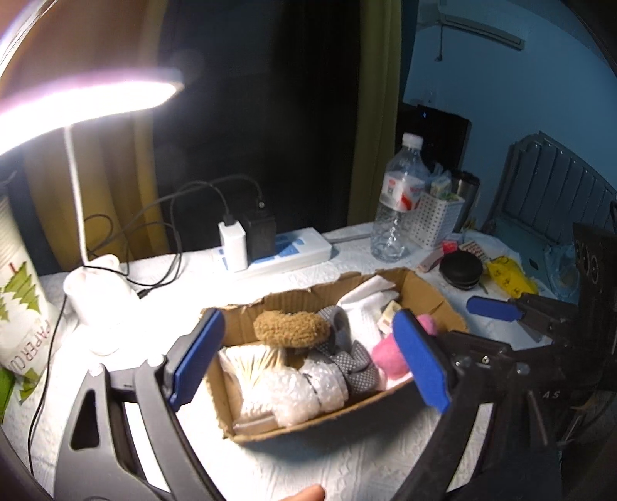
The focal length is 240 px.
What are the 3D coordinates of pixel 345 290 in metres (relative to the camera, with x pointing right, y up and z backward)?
(0.045, -0.048, -0.266)

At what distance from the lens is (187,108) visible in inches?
19.81

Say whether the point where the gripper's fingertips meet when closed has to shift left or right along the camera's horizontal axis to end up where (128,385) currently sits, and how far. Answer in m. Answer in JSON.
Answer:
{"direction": "left", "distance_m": 0.063}

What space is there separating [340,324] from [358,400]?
0.087m

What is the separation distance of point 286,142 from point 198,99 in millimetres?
342

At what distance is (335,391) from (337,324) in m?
0.088

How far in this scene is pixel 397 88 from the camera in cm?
78.9

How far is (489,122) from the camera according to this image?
4.224 ft

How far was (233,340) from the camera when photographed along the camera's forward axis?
0.778 feet

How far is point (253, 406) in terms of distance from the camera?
162mm

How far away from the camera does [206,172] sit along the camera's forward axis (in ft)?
2.099

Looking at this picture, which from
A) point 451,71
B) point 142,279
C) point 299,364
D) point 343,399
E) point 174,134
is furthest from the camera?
point 451,71

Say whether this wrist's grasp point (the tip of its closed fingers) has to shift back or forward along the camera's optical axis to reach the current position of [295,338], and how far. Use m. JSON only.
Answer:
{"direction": "forward", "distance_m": 0.061}

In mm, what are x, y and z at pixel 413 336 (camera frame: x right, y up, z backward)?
(46, -38, -89)

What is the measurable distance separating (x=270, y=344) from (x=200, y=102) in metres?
0.641

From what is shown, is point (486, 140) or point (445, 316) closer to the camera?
point (445, 316)

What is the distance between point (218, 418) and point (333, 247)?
35.5cm

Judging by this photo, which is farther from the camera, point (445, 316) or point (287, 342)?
point (445, 316)

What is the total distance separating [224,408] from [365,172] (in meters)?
0.961

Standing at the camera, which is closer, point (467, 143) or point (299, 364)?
point (299, 364)

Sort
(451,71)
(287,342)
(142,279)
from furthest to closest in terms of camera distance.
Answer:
(451,71)
(142,279)
(287,342)

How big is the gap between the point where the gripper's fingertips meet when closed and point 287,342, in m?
0.080

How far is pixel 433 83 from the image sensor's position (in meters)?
1.417

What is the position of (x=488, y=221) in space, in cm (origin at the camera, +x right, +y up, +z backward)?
(162.8, 24.7, -165.0)

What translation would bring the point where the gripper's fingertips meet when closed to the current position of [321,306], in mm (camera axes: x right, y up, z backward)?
(16, -31, -132)

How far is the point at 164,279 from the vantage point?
31.2cm

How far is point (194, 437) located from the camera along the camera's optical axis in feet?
0.487
